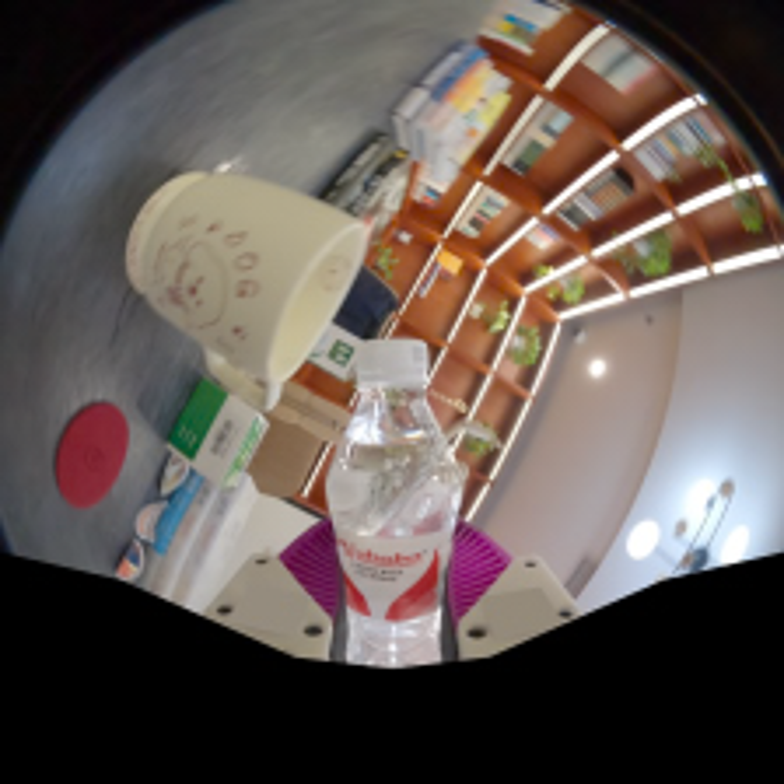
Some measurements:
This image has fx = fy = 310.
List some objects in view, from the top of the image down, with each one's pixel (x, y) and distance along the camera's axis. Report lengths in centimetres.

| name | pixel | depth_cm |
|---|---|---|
| book | [533, 148] | 111.9 |
| book | [540, 236] | 181.3 |
| green potted plant | [386, 264] | 223.3 |
| cream mug | [253, 271] | 9.4 |
| green potted plant | [568, 288] | 203.1 |
| green potted plant | [498, 316] | 241.7 |
| green potted plant | [526, 344] | 240.8 |
| green and white box | [337, 351] | 36.4 |
| green and white box | [218, 432] | 25.7 |

